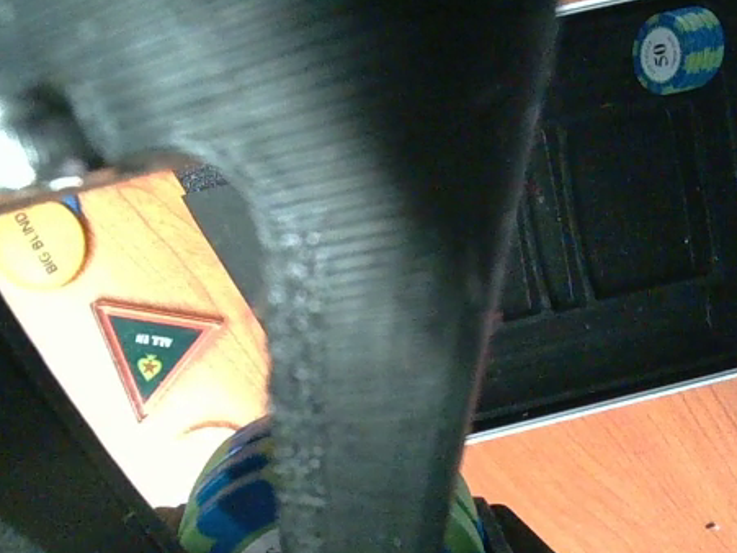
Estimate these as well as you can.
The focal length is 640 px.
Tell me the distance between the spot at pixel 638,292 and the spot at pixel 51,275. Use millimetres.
316 mm.
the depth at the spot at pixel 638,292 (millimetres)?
362 mm.
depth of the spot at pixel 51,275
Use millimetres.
323 mm.
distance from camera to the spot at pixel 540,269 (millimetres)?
357 mm.
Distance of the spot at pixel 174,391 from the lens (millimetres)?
341 mm.
